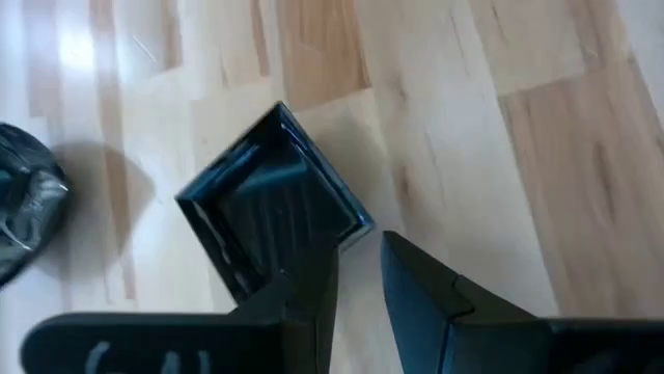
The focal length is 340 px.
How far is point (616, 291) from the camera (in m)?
0.10
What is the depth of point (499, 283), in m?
0.12
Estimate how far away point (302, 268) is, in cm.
7.6
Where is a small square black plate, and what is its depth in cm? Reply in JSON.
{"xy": [272, 197], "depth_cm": 13.9}
